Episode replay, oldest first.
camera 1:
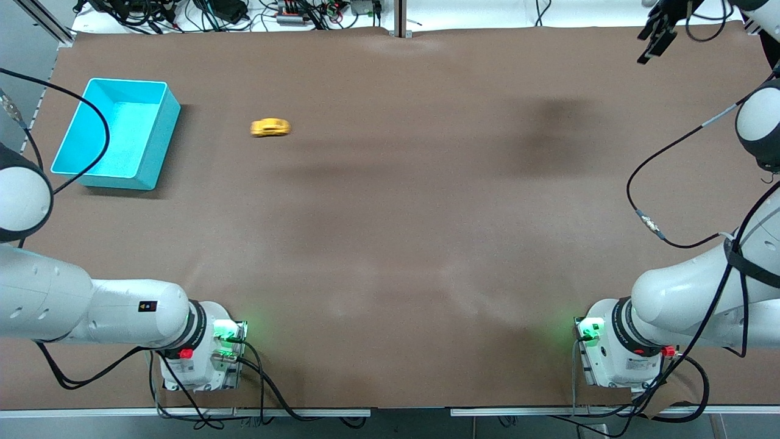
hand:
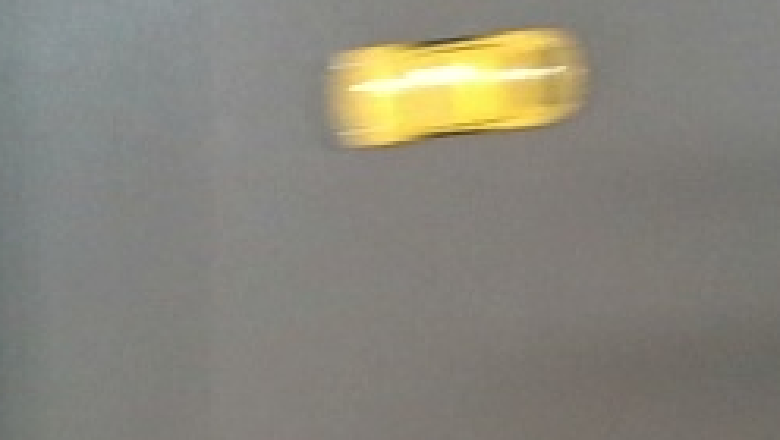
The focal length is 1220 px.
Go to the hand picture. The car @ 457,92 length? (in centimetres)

12.6 cm

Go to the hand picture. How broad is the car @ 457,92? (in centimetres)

4.4 cm

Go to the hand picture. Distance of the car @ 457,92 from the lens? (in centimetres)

59.6 cm

